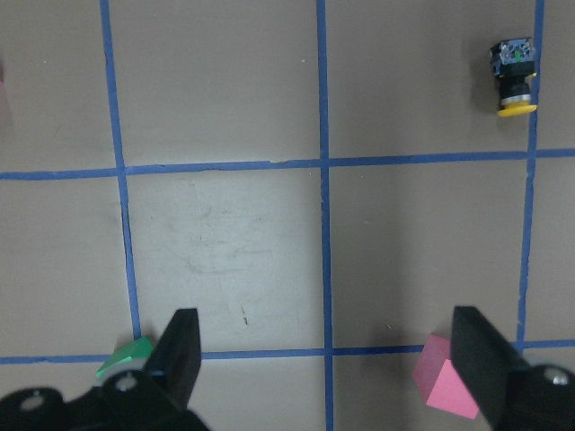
Along the camera's viewing axis, pixel <159, 288> is 51 cm out.
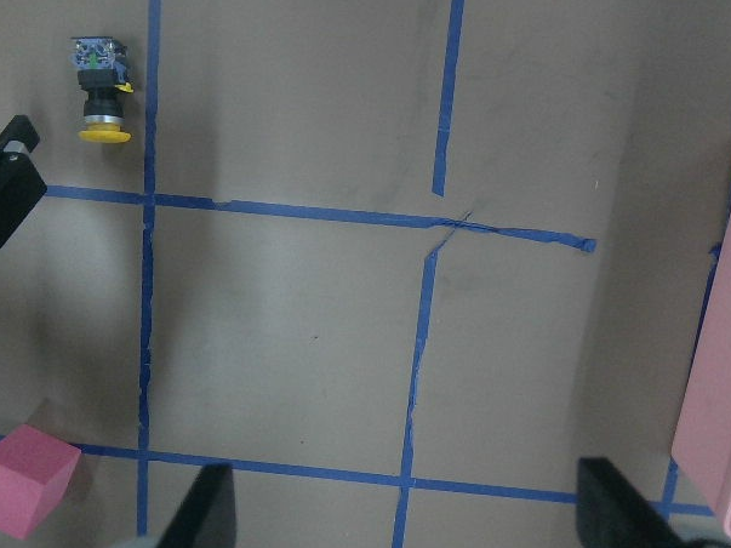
Along the camera's viewing axis, pixel <269, 372> is 50 cm out.
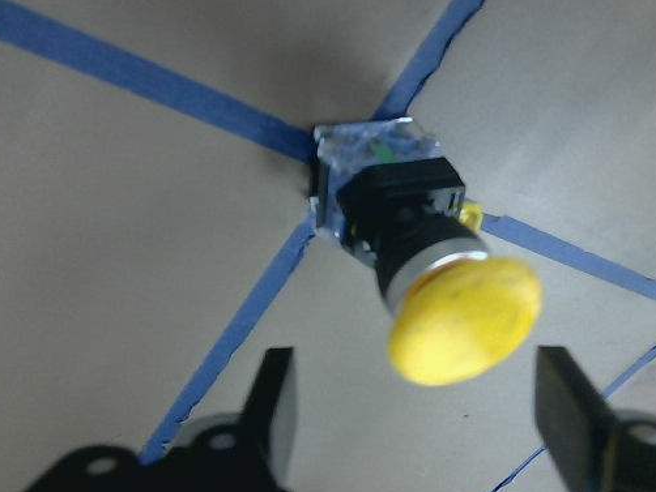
Along the camera's viewing axis, pixel <476, 175> is 21 cm out.
